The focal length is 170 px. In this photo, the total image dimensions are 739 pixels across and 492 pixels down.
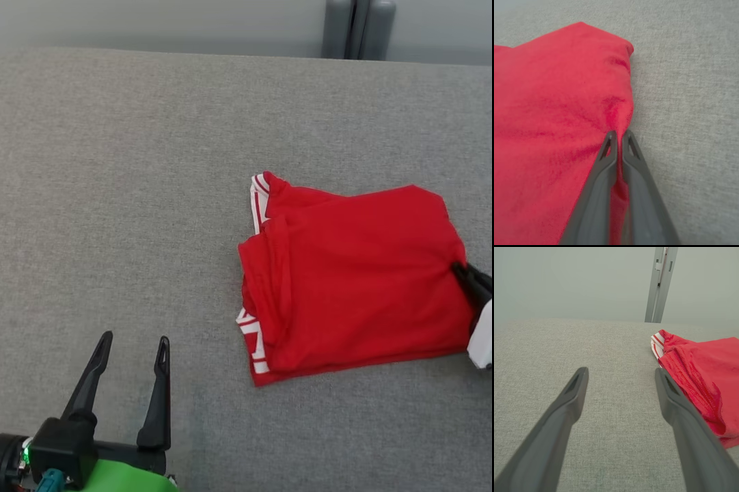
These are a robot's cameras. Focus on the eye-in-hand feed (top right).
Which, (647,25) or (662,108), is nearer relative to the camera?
(662,108)

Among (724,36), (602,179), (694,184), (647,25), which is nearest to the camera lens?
(602,179)

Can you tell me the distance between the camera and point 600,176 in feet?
0.231

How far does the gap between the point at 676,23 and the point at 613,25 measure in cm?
6.9

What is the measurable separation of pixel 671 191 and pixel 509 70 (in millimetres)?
182

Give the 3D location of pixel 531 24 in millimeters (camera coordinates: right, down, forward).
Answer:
(-129, -151, 249)

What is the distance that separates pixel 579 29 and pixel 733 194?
0.182 m

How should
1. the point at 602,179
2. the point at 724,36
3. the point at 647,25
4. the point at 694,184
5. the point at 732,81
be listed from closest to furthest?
the point at 602,179 < the point at 694,184 < the point at 732,81 < the point at 724,36 < the point at 647,25

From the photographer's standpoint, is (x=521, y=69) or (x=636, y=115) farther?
(x=521, y=69)

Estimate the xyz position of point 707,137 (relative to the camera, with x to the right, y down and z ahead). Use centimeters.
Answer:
(5.7, 0.9, 10.6)

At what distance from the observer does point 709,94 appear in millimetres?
119

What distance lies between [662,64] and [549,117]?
0.328 ft

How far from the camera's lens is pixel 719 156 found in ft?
0.327

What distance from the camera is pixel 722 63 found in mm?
129

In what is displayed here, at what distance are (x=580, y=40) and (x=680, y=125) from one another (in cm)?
11.9

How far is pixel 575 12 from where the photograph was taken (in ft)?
0.762

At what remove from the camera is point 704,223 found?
0.288ft

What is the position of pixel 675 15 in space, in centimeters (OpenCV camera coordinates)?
(6.1, -11.2, 17.3)

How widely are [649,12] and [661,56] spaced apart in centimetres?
7.7

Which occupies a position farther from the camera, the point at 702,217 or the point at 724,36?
the point at 724,36

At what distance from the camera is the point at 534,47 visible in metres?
0.173

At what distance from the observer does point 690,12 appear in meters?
0.170

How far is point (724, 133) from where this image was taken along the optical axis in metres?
0.105
